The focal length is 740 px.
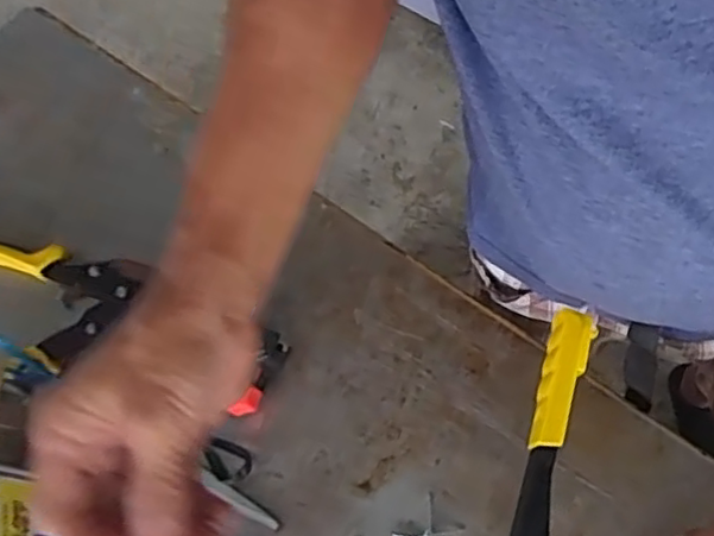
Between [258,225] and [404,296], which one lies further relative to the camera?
[404,296]

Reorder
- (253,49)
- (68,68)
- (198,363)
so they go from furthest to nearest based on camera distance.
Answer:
(68,68)
(253,49)
(198,363)

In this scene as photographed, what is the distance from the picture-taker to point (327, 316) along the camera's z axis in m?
0.597

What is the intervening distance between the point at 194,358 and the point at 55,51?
19.10 inches

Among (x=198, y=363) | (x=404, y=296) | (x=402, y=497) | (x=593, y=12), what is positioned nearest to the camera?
(x=593, y=12)

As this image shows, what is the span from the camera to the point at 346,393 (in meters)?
0.577

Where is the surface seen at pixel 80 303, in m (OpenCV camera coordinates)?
(-0.204, 0.029, 0.632)

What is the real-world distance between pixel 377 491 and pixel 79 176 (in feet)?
1.214

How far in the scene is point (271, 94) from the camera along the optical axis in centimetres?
39.7

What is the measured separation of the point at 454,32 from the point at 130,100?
1.421ft

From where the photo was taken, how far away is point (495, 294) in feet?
1.864

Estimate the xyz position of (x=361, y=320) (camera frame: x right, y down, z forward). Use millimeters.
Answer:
(8, 41, 593)

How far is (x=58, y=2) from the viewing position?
188.9cm

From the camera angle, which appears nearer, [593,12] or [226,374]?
[593,12]

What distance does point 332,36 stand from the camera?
0.406 meters

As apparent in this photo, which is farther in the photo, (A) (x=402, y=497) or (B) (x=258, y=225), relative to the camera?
(A) (x=402, y=497)

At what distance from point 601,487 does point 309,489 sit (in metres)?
0.217

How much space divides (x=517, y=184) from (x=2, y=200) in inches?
19.08

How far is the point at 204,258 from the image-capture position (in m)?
0.375

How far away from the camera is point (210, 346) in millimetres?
367

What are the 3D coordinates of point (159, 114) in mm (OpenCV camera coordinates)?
(-160, -130, 697)

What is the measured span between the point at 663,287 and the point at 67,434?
283 mm

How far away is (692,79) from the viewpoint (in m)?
0.259
